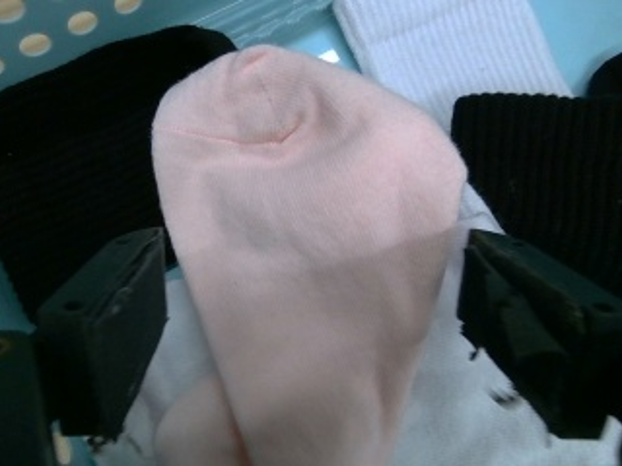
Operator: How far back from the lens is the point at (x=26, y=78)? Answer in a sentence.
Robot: Seen from the camera, the point at (x=26, y=78) lies at a depth of 123 mm.
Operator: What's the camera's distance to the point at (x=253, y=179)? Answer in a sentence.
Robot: The z-distance from the camera to the point at (x=253, y=179) is 110 mm.
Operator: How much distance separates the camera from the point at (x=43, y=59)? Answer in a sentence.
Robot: Along the camera's viewing axis, the point at (x=43, y=59) is 121 mm out.
